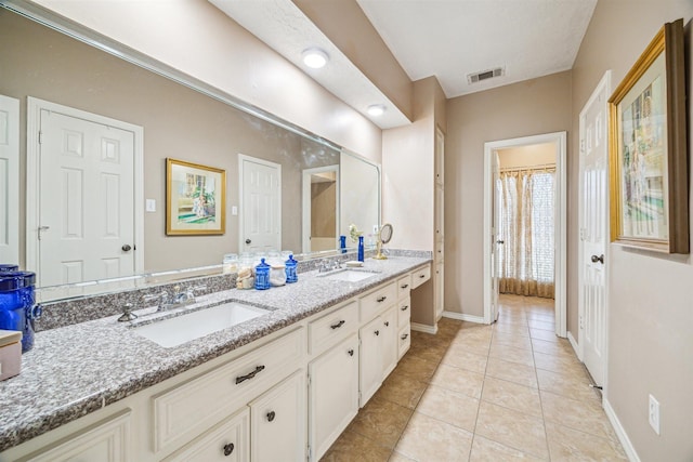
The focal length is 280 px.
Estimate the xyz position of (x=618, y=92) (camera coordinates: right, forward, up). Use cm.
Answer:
(149, 155, 76)

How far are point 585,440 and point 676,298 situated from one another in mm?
1027

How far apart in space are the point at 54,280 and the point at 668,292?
227cm

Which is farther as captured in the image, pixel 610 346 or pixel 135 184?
pixel 610 346

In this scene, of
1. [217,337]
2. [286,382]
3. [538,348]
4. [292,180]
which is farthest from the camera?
[538,348]

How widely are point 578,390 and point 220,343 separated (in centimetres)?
247

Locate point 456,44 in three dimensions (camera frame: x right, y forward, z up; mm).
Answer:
(980, 2518, 1660)

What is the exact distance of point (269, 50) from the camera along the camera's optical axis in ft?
5.61

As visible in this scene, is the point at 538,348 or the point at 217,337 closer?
the point at 217,337

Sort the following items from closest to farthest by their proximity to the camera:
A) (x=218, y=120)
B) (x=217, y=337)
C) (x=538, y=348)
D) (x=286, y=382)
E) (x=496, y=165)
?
(x=217, y=337) < (x=286, y=382) < (x=218, y=120) < (x=538, y=348) < (x=496, y=165)

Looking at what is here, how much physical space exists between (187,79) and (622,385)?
2.73 m

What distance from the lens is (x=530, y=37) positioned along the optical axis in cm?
242

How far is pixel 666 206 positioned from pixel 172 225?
205cm

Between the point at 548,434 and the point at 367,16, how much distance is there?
3.01 meters

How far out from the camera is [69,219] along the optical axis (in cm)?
98

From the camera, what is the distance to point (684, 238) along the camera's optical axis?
998 mm

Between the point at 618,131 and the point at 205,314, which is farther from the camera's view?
the point at 618,131

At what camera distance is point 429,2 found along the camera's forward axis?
204 centimetres

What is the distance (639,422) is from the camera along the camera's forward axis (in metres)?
1.34

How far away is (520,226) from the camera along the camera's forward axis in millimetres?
4512

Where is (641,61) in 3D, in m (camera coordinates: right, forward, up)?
(1.32, 1.26, 0.76)

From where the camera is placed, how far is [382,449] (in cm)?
149

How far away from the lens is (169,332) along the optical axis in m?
1.09
